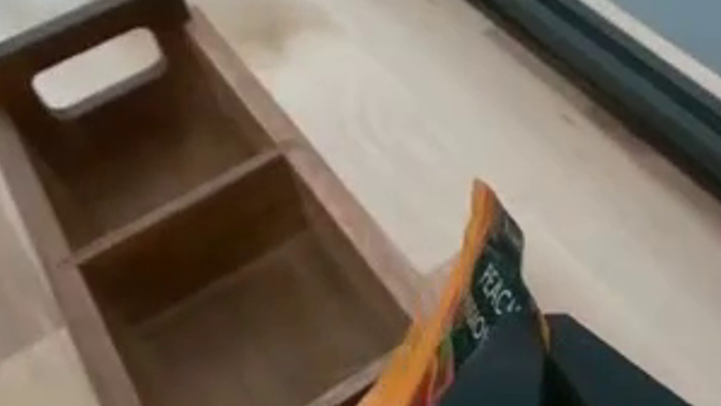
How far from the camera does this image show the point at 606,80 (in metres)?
0.280

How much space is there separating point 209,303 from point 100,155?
0.075 meters

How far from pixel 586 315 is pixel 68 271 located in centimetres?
14.7

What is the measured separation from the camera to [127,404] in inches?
7.53

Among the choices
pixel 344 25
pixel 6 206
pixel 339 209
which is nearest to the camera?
pixel 339 209

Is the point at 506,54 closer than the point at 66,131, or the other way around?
the point at 66,131

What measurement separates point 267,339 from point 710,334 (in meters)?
0.132

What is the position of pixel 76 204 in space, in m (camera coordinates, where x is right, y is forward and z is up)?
(-0.094, 0.278, 0.000)

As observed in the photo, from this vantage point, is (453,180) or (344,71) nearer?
(453,180)

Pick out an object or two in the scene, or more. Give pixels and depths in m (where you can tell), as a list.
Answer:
- tray (170, 288): 0.244 m
- orange sachet (414, 399)

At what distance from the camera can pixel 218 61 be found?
26.3cm

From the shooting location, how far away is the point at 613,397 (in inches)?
2.98

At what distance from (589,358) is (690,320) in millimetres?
161

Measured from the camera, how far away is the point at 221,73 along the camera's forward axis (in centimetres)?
26.0

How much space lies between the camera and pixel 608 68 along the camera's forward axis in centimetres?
27.8

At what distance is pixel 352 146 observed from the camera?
297 mm

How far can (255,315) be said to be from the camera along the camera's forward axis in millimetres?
247

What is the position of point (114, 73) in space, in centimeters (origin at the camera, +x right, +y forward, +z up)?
(-10.2, 34.8, 5.5)
